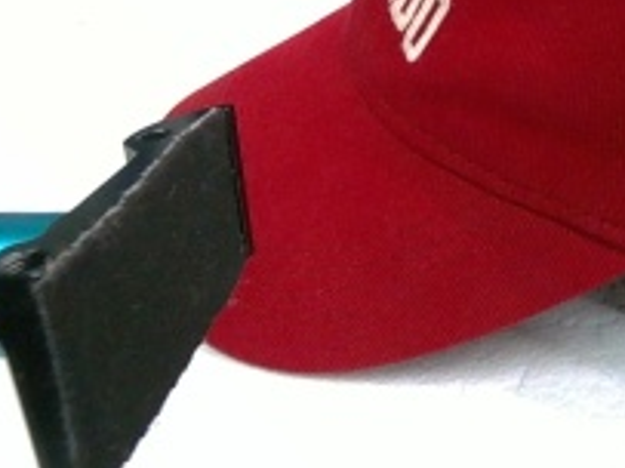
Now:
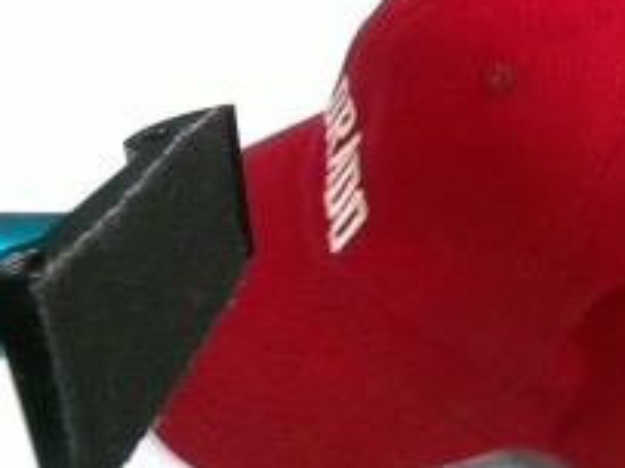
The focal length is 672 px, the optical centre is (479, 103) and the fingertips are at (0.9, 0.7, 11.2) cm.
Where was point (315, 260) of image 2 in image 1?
[385, 85]
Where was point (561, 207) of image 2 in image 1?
out of view
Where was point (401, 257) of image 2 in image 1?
[505, 28]
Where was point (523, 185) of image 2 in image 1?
out of view
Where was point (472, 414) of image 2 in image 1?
[605, 220]
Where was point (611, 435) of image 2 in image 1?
out of view
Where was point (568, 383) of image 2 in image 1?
out of view
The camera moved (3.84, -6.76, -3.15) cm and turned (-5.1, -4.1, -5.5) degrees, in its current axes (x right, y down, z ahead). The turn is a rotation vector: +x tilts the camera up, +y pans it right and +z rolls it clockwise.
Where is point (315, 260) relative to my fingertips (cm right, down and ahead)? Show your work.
Match in image 1: (385, 85)
Lens distortion: small
Without the rotation = (385, 85) rotated by (5.1, 4.1, 5.5) degrees = (438, 19)
Parallax in y = 19 - 260 = -241 px
Pixels from centre = 19 - 103 = -84 px
Depth = (focal length * move down - pixels from centre * move ahead) / parallax = (672 * (-6.76) - (-84) * (-3.15)) / (-241) = (-4542.72 - 264.6) / (-241) = -4807.32 / (-241) = 19.9 cm
Right of the camera = (x - centre x) * depth / focal length = (315 - 479) * 19.9 / 672 = -4.9 cm
Down from the camera = (y - centre y) * depth / focal length = (260 - 103) * 19.9 / 672 = 4.6 cm
From the fingertips = (right, down, depth) - fingertips = (-4.9, 4.6, 19.9) - (0.9, 0.7, 11.2) = (-5.8, 3.9, 8.7) cm
Would closing now pinch that exact spot? no
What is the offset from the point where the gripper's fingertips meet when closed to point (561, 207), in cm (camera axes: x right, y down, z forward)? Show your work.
Match in image 1: out of view, so can't triangulate
Depth by eye ~ 14.5 cm
Right of the camera = (x - centre x) * depth / focal length = (561 - 479) * 14.5 / 672 = 1.8 cm
Down from the camera = (y - centre y) * depth / focal length = (207 - 103) * 14.5 / 672 = 2.2 cm
From the fingertips = (right, down, depth) - fingertips = (1.8, 2.2, 14.5) - (0.9, 0.7, 11.2) = (0.9, 1.5, 3.3) cm
Would closing now pinch that exact spot? no
